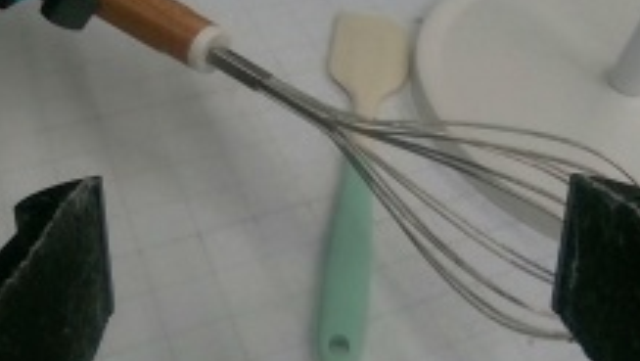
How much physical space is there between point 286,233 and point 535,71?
157mm

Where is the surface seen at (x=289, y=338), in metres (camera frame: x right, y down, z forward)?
(-0.012, 0.057, 0.229)

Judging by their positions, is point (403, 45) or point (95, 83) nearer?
point (95, 83)

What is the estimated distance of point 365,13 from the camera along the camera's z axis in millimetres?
364

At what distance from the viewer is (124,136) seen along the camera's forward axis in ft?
0.936

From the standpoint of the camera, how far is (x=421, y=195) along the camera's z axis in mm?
279

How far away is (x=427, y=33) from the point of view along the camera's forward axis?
338 millimetres

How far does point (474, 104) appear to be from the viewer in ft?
1.008

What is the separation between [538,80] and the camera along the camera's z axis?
322 millimetres

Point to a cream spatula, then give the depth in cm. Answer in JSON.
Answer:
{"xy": [350, 221], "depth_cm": 26.1}

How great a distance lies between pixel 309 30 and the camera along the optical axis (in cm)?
34.9

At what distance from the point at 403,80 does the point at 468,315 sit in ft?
0.426

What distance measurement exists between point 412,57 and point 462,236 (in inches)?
4.39

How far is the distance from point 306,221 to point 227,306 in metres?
0.051

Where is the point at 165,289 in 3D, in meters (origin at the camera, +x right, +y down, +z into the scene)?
(-0.059, 0.041, 0.237)

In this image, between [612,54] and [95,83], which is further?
[612,54]

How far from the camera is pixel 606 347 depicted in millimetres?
95

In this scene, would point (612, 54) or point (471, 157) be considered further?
point (612, 54)
